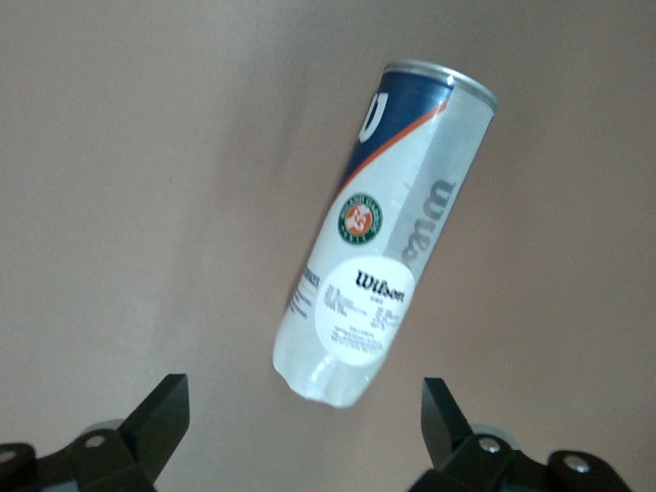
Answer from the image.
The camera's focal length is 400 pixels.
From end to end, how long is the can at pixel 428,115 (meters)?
0.212

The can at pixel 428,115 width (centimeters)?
6.9

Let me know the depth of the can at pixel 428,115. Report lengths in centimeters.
21.7

